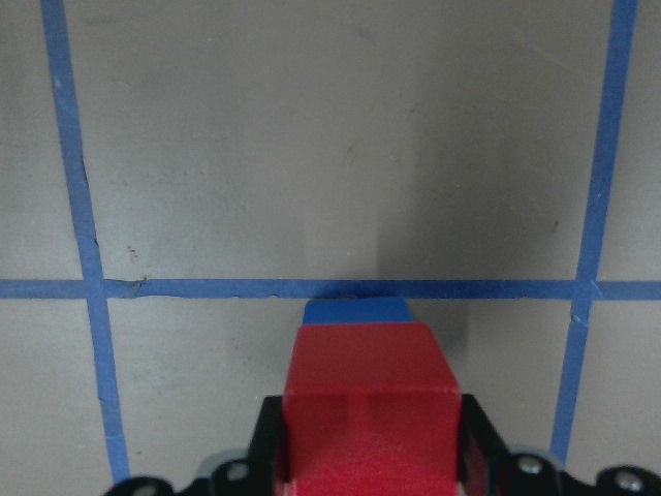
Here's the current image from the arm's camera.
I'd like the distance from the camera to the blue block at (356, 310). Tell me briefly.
Maybe 8.6 in.
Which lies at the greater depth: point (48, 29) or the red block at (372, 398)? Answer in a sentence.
The more distant is point (48, 29).
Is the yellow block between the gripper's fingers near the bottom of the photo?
The block between the gripper's fingers is near the bottom, but it is red, not yellow.
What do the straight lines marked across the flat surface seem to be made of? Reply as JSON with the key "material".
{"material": "adhesive tape"}
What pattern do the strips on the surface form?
The strips cross each other to form a grid of lines.
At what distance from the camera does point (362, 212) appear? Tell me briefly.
8.7 in from the camera.
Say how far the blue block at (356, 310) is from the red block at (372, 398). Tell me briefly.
Somewhere around 3.5 in.
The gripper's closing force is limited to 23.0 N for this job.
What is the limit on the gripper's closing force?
The gripper's closing force is limited to 23.0 N.
